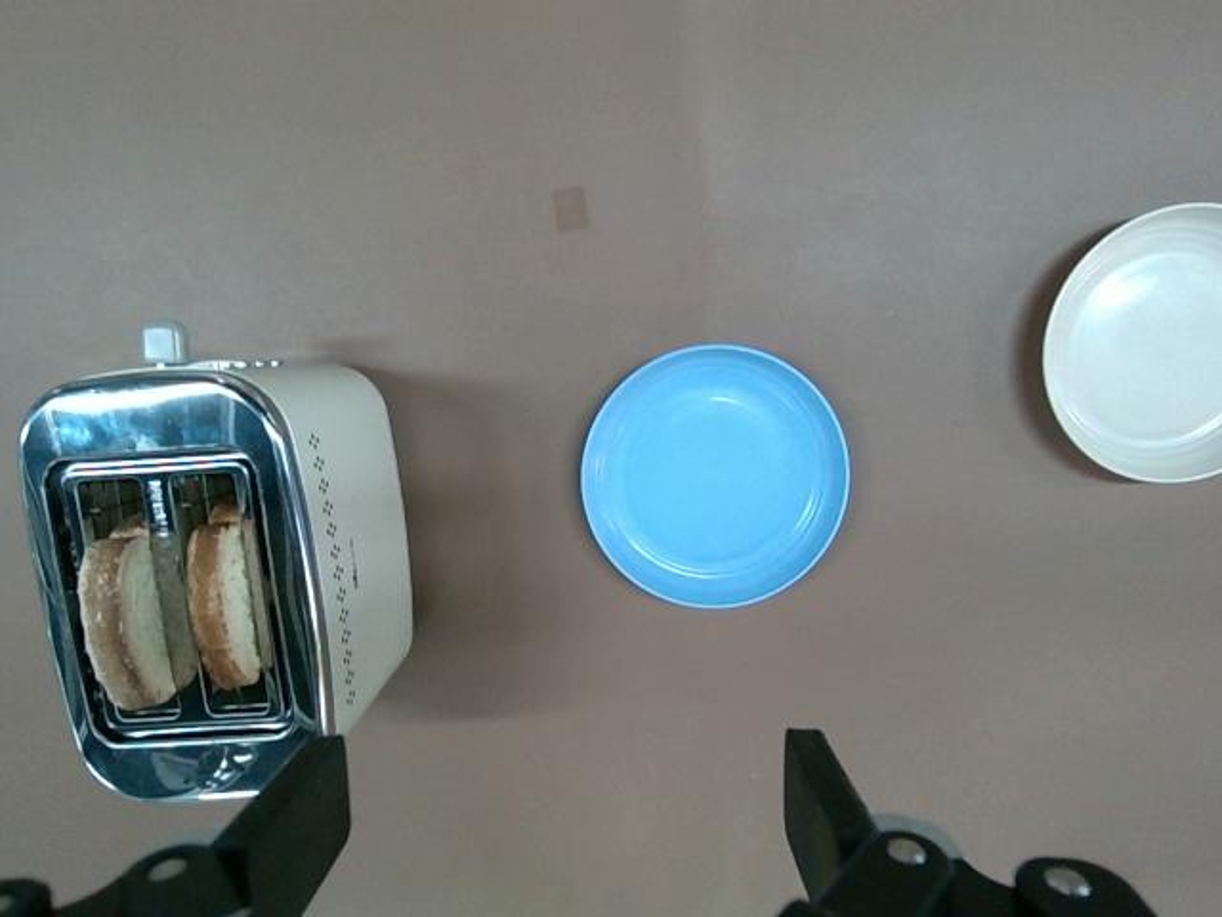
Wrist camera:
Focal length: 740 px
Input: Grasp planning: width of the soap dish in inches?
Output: No soap dish in view, so I can't say.
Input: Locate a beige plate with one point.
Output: 1144,342
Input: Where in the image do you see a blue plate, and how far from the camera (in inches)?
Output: 716,472, 22.3 inches
